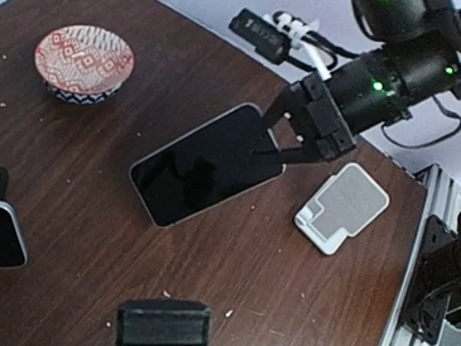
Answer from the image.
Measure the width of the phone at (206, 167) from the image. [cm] I'd estimate 7.2cm.
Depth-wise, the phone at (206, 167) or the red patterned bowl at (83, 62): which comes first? Pretty sure it's the phone.
